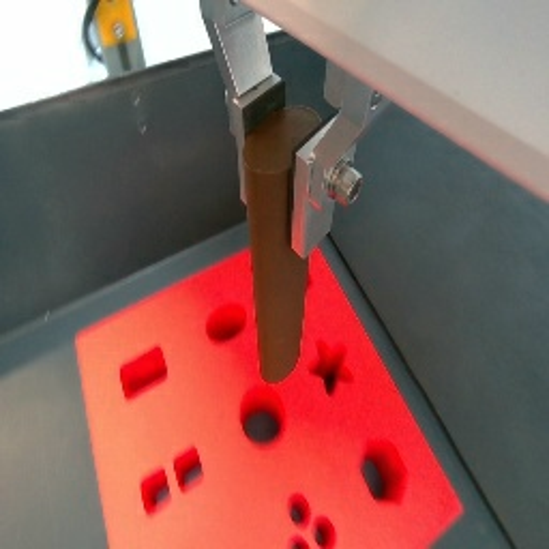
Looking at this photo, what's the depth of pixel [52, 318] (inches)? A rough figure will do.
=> 13 inches
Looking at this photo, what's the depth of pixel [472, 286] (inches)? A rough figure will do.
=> 12 inches
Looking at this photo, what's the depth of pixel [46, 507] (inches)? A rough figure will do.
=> 11 inches
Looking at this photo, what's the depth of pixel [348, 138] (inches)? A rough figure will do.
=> 5 inches
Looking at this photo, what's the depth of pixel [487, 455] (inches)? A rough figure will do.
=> 11 inches
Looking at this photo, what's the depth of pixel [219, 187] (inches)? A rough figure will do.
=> 15 inches
